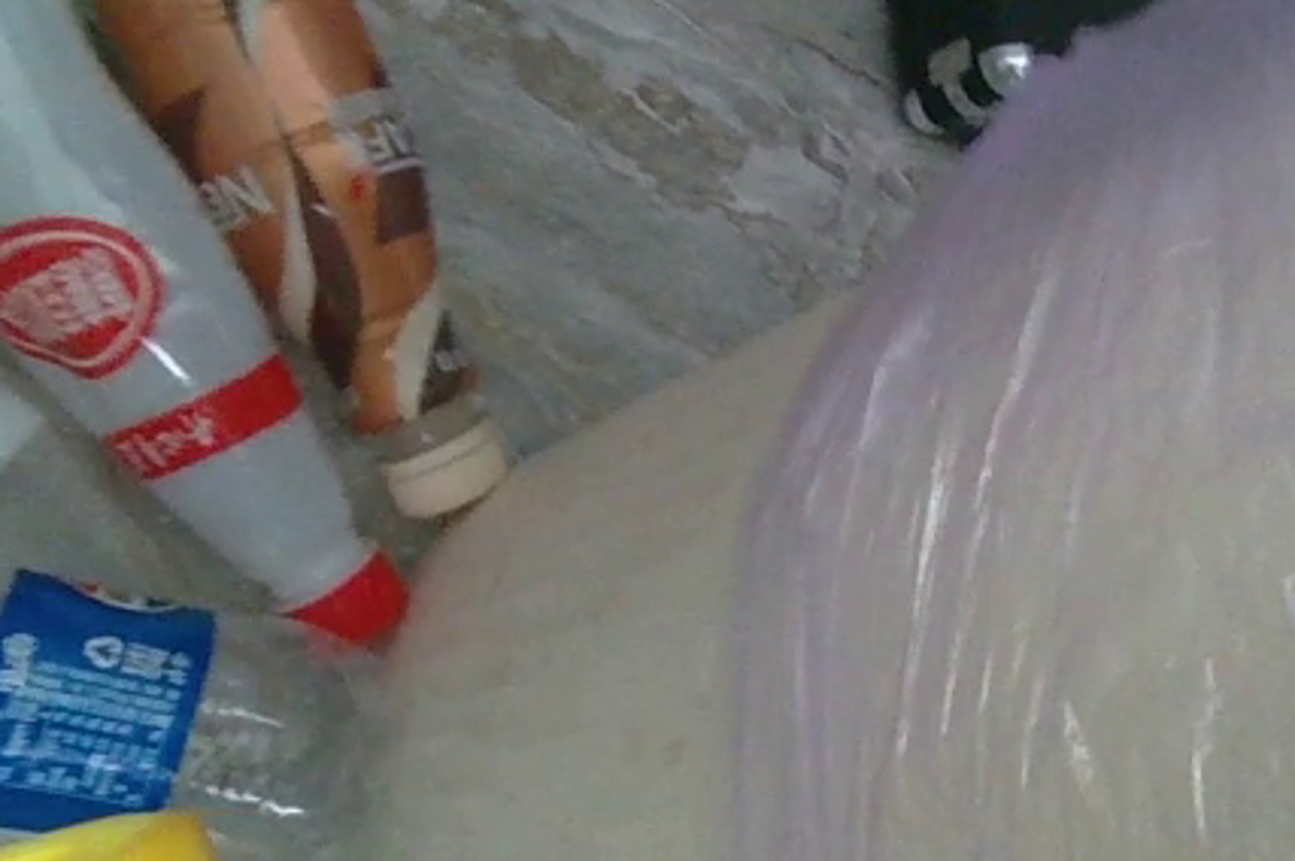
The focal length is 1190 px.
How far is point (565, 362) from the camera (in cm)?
38.6
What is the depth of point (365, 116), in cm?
29.9
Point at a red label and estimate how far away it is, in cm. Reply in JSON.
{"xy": [71, 289], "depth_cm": 25.6}
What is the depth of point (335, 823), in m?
0.317
